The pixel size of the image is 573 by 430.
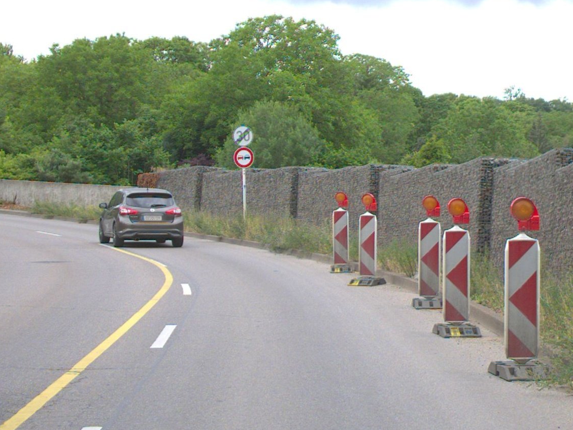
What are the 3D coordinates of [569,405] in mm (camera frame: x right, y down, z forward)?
(2156, 1443, 13213)

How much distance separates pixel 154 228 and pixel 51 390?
29904 millimetres

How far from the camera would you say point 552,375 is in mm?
14353

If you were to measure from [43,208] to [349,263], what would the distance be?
36091 millimetres

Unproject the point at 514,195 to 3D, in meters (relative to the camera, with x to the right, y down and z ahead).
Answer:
(3.62, -0.30, 27.54)

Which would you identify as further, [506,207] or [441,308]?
[506,207]

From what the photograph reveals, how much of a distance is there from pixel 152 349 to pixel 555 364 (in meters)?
4.11

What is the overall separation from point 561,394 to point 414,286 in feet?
49.3

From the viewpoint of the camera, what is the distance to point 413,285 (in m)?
29.2

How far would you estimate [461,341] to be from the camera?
748 inches

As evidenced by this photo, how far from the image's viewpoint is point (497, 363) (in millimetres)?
16598

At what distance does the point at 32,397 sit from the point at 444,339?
675 cm

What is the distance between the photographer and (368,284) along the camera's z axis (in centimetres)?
2914

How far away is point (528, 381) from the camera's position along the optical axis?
1465 cm

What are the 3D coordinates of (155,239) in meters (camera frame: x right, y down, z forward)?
(-3.33, 0.61, 44.12)

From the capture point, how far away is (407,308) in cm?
2405

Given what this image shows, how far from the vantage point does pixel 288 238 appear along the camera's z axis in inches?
1671

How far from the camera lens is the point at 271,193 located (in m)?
51.2

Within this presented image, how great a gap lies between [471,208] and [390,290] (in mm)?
2541
